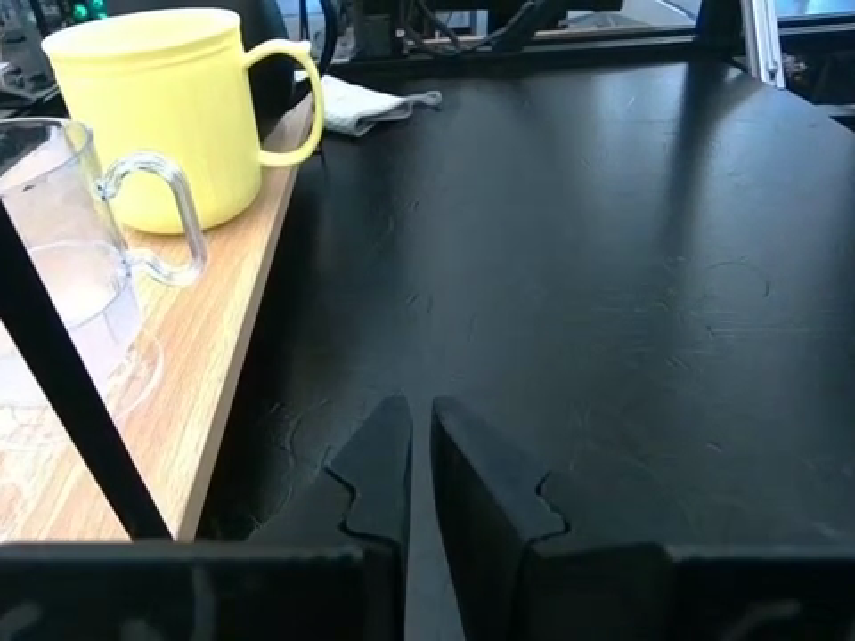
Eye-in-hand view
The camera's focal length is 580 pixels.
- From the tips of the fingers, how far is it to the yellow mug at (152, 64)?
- Distance is 20.4 cm.
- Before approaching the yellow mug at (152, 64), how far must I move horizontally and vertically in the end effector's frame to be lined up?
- Move the gripper 9.9 cm to the left and 7.6 cm up.
